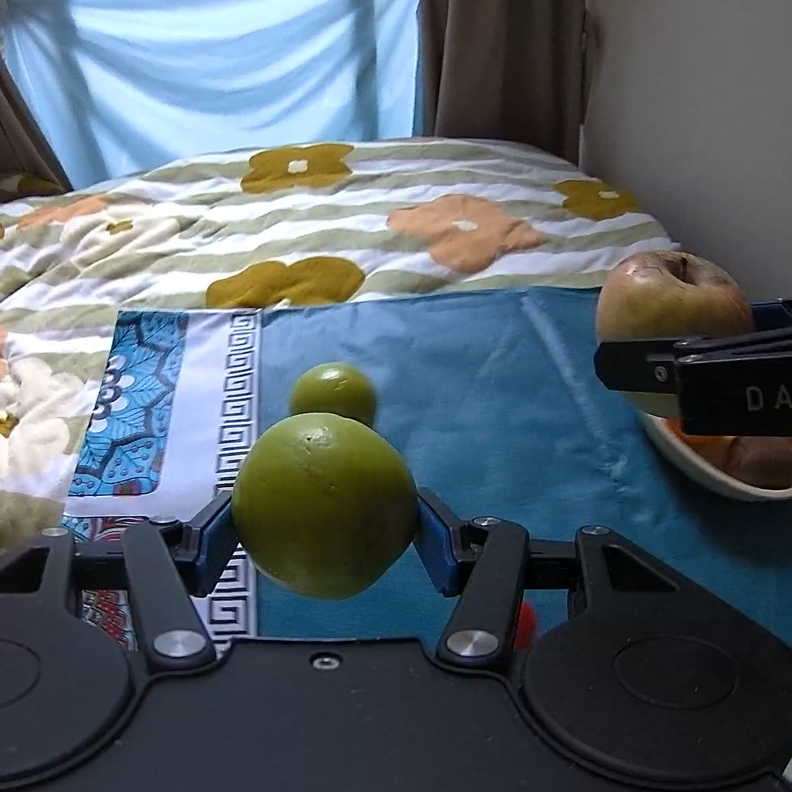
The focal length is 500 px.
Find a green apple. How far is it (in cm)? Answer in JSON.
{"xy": [323, 504], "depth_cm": 11.6}
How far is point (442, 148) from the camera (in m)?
1.15
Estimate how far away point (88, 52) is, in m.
1.17
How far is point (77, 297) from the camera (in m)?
0.85
